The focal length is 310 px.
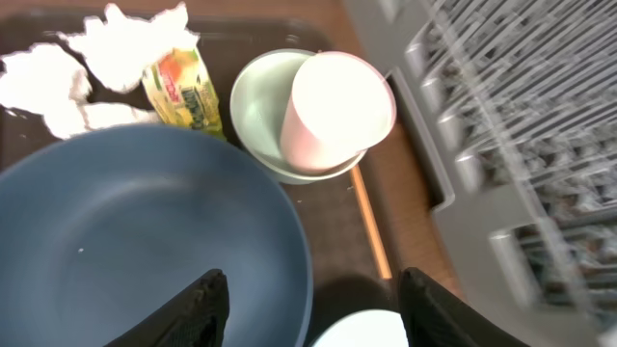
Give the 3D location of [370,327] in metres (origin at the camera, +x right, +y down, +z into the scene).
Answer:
(0.043, 0.110, 0.224)

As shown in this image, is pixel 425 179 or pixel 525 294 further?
pixel 425 179

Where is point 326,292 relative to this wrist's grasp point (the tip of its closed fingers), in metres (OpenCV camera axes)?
(0.014, 0.063, 0.161)

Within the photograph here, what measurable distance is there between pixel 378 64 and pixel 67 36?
296mm

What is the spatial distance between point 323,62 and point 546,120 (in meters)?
0.28

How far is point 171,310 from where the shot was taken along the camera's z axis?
6.9 cm

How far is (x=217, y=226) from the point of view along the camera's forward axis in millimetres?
251

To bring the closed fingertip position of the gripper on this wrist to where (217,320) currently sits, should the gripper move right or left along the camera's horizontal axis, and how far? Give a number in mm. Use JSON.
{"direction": "left", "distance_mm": 25}

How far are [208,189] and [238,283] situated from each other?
0.08 metres

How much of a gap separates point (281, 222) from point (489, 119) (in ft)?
0.59

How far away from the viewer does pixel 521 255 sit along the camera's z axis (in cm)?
25.1

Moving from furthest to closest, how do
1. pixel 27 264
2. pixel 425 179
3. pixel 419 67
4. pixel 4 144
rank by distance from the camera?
1. pixel 425 179
2. pixel 419 67
3. pixel 4 144
4. pixel 27 264

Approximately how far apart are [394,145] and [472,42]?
5.92 inches

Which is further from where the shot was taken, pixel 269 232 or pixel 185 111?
pixel 185 111

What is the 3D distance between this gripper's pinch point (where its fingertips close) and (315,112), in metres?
0.14

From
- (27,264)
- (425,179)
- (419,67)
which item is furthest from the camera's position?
(425,179)

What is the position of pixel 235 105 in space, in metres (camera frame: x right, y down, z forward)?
(-0.061, -0.056, 0.254)

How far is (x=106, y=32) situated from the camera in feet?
0.80

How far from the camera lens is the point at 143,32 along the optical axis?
0.849 feet

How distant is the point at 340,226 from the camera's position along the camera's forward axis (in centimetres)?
28.1

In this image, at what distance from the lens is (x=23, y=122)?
233 mm

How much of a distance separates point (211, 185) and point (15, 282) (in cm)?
13.4

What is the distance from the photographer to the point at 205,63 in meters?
0.30

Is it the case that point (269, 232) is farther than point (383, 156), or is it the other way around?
point (383, 156)

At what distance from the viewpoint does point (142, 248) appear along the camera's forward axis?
0.23m

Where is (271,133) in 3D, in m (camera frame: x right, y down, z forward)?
(-0.036, -0.038, 0.288)

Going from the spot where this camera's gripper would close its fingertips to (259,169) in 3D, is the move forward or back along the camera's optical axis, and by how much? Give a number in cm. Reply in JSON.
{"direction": "forward", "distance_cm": 13.2}
